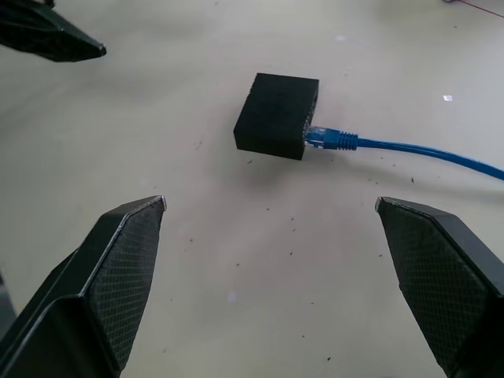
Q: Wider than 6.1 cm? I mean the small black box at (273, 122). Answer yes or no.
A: No
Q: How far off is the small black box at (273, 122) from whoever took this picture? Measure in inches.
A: Roughly 7.5 in
